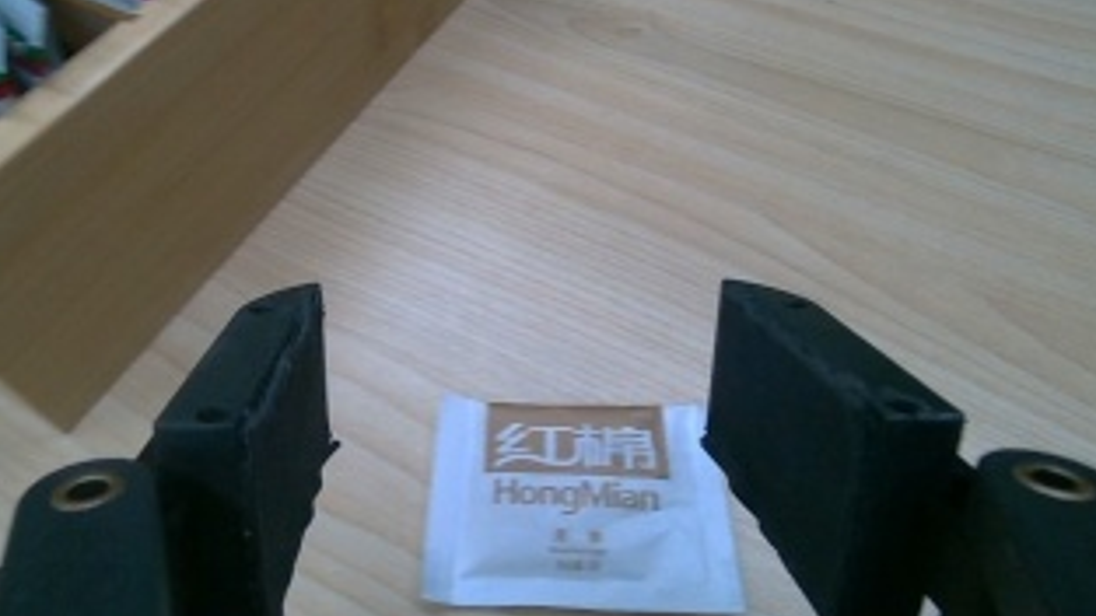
(1) Does the photo show a small white tea bag packet? Return a boolean.
Solution: true
